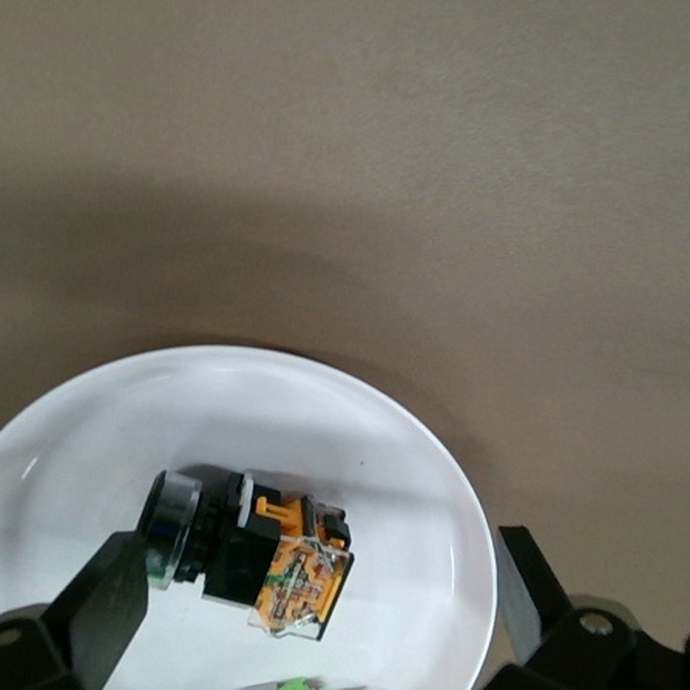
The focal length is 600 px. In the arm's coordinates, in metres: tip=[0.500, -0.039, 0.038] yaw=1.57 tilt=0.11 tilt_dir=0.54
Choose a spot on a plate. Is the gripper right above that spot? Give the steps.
Plate: at (64, 477)
Where the gripper would land: (319, 466)
Error right in the image ≈ -0.086 m
Error up in the image ≈ 0.001 m
Image right, in the arm's axes = (cos(yaw), sin(yaw)) = (cos(1.57), sin(1.57)) = (0.001, 1.000)
Image up, in the arm's axes = (-sin(yaw), cos(yaw)) = (-1.000, 0.001)
Move = error right × image right + error up × image up = -0.086 × (0.001, 1.000) + 0.001 × (-1.000, 0.001) = (-0.001, -0.086) m
Goal = tip + move = (0.500, -0.039) + (-0.001, -0.086) = (0.499, -0.125) m
Distance to move = √((-0.001)² + (-0.086)²) = 0.086 m
Lined up (within 0.02 m)? 0.086 ≥ 0.02, so no
